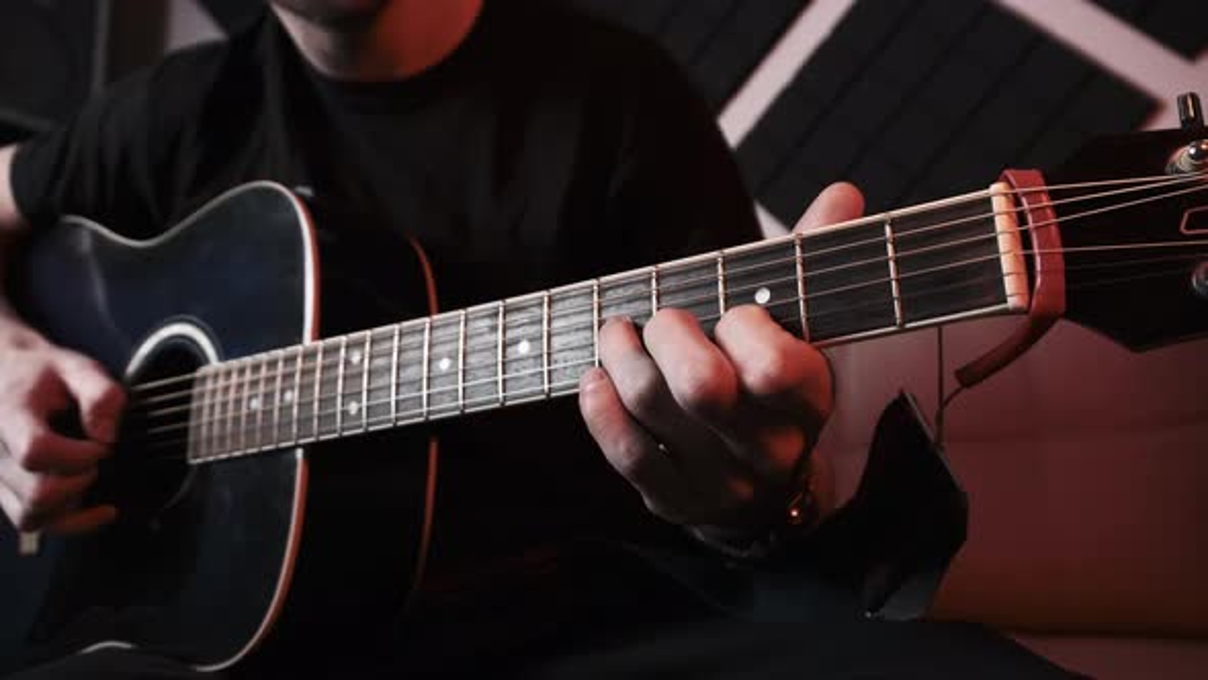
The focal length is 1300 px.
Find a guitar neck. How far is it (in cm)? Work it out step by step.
Location: (570, 326)
Opposite edges: (189, 425), (1018, 240)
Size in pixels = sqrt((1018 - 189)^2 + (425 - 240)^2) = 849 px
True size: about 36.0 cm
Depth = focal length * true size / size in pixels = 1300 * 36.0 / 849 = 55.1 cm
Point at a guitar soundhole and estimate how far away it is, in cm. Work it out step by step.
Location: (154, 435)
Opposite edges: (134, 521), (175, 338)
Size in pixels = sqrt((175 - 134)^2 + (521 - 338)^2) = 188 px
True size: about 10.5 cm
Depth = focal length * true size / size in pixels = 1300 * 10.5 / 188 = 72.6 cm
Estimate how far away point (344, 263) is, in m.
0.661
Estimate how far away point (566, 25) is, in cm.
80.4
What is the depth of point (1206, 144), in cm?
45.0
